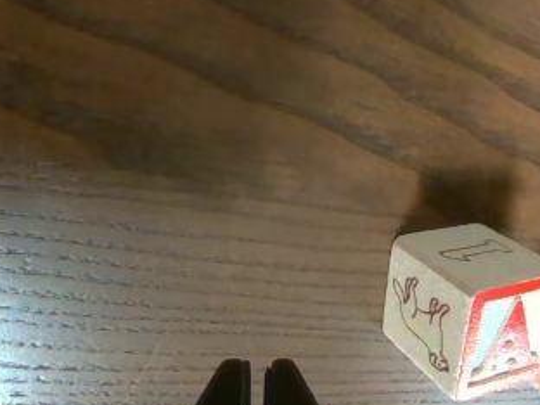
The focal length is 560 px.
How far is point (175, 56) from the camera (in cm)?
11.0
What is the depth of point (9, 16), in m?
0.097
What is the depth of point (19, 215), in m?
0.110
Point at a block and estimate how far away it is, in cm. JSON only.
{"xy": [475, 300], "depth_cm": 12.1}
